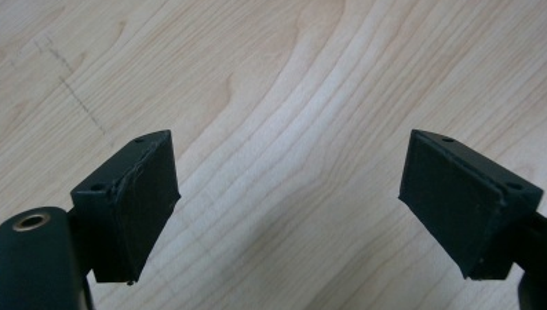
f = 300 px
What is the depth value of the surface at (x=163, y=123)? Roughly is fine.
Estimated at 16 centimetres.
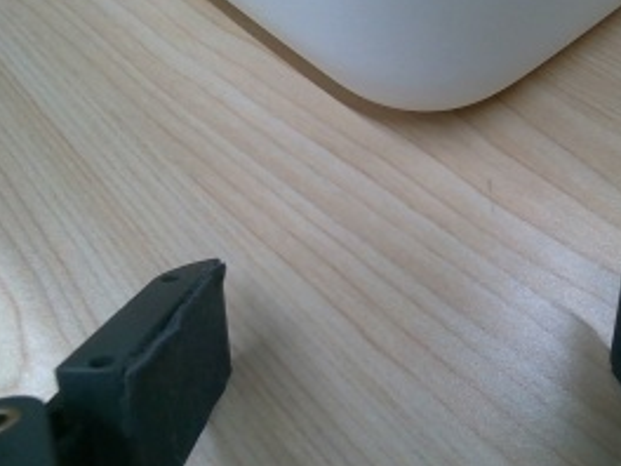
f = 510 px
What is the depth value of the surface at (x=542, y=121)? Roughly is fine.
Estimated at 13 centimetres.
